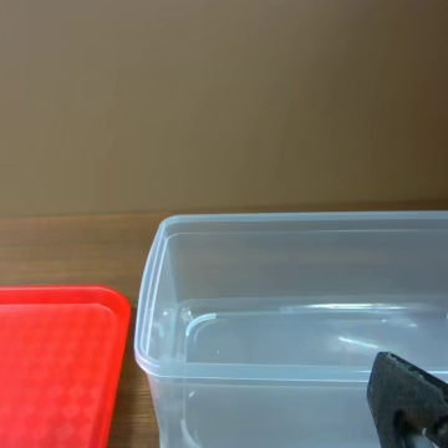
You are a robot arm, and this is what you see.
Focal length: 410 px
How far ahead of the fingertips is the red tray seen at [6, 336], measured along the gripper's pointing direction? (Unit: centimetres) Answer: Still 22.4 centimetres.
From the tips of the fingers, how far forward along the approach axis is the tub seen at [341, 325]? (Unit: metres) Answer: Roughly 0.228 metres ahead of the tips.
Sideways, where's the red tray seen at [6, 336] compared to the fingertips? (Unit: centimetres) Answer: Close to 15.9 centimetres left.
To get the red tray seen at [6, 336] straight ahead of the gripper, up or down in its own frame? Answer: You'd move down.
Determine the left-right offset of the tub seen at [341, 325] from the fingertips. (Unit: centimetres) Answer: Around 15.2 centimetres right.
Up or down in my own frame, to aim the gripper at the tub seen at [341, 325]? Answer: Shift down.
